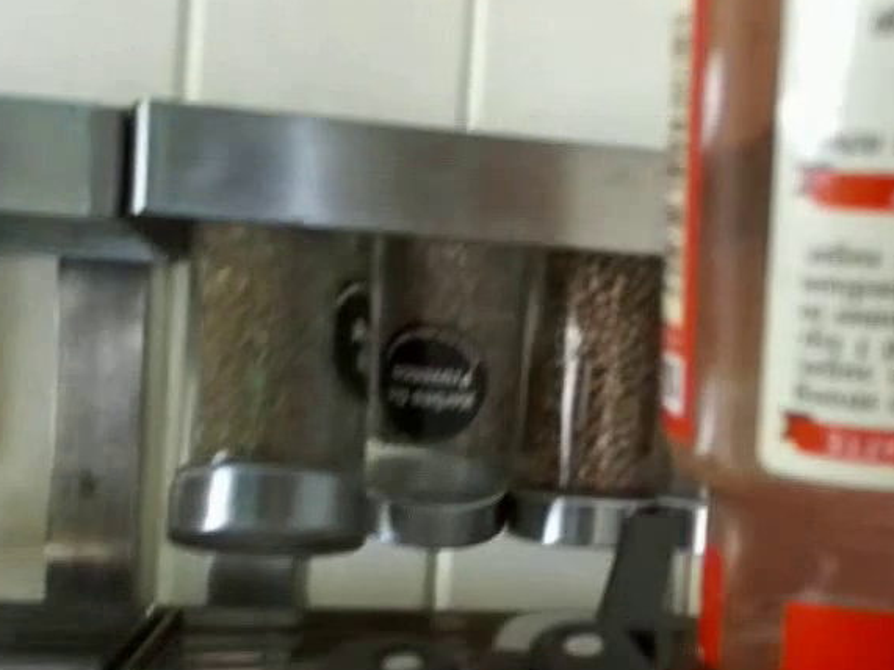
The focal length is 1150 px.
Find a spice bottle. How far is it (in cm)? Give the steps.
Position in the image: (450, 296)
Edges: (373, 384), (518, 403)
Size in pixels = sqrt((518 - 373)^2 + (403 - 384)^2) = 146 px
True size: about 3.7 cm
Distance = focal length * true size / size in pixels = 1150 * 3.7 / 146 = 29.1 cm
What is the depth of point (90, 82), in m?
0.322
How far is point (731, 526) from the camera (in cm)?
11.6
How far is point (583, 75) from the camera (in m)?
0.345
